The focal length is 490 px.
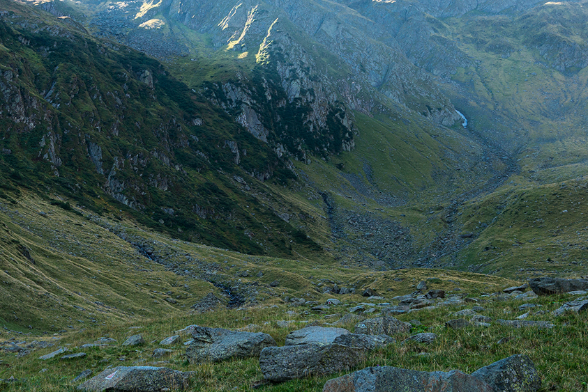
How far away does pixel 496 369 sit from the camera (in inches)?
502

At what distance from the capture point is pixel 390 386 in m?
10.3

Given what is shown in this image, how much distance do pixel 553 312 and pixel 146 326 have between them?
79.2 ft

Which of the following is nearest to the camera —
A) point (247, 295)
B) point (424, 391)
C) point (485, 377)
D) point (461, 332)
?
point (424, 391)

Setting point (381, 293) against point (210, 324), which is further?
point (381, 293)

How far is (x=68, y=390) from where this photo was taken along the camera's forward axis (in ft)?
57.1

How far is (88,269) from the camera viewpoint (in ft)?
234

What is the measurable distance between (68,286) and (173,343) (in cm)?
4478

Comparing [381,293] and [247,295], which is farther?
[247,295]

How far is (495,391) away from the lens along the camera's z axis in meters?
12.2

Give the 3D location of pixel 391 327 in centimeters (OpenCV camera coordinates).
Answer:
(398, 564, 2211)

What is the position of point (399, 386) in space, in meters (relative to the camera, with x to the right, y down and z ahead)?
(2.00, 3.82, 10.38)

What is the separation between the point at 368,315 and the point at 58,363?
17.9 m

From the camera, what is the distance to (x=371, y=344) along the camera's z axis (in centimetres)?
1838

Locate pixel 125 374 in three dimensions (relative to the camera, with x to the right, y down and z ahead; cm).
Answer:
(-604, 635, 1678)

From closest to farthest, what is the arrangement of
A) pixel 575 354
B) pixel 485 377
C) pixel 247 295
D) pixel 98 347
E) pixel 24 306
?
pixel 485 377 → pixel 575 354 → pixel 98 347 → pixel 24 306 → pixel 247 295

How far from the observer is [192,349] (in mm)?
20924

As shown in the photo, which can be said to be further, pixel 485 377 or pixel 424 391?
pixel 485 377

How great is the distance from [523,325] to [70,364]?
19957mm

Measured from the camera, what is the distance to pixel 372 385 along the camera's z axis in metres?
10.3

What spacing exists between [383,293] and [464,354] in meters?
43.0

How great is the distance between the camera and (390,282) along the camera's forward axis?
65349mm

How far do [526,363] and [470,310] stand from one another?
13759mm
